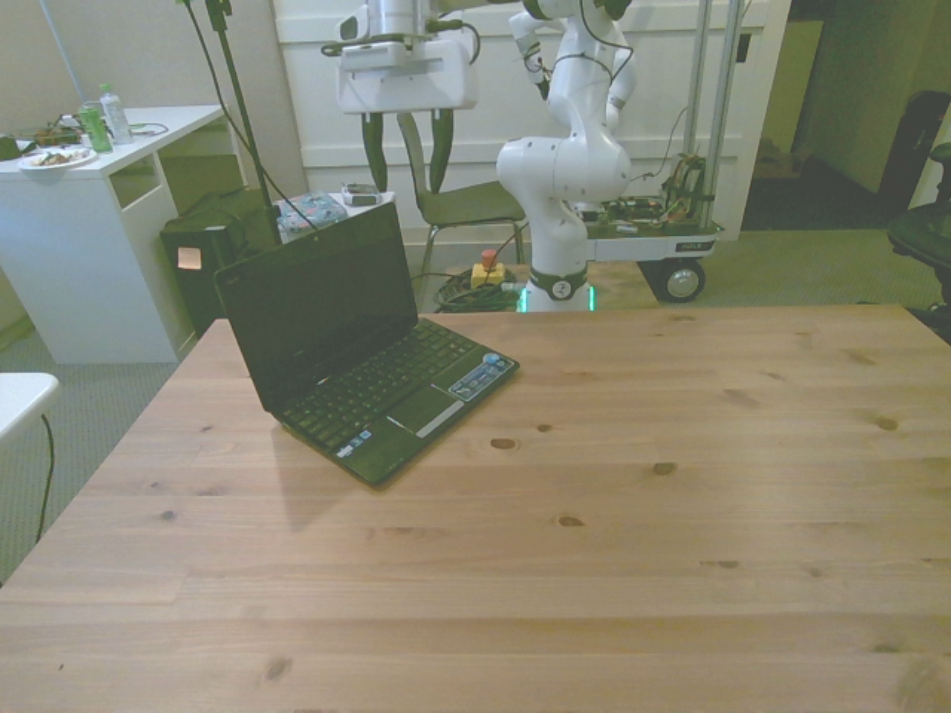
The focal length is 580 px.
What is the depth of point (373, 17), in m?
0.675
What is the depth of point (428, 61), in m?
0.684
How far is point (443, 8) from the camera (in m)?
0.755
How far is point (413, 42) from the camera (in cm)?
68.5
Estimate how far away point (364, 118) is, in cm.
75.7
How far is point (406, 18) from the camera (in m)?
0.663
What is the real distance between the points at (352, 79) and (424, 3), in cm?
13.4
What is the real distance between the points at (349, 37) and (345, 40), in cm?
0.8
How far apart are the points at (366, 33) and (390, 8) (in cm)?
4.5
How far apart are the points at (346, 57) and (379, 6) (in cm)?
8.8
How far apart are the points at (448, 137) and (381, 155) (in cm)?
10.1
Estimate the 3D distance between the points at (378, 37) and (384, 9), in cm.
3.4
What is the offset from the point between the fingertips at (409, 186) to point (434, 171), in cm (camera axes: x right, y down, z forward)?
3.6, -0.7, -3.9
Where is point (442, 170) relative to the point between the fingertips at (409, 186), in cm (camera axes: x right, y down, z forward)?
4.5, -1.2, -2.9
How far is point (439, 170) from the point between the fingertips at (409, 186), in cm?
5.5
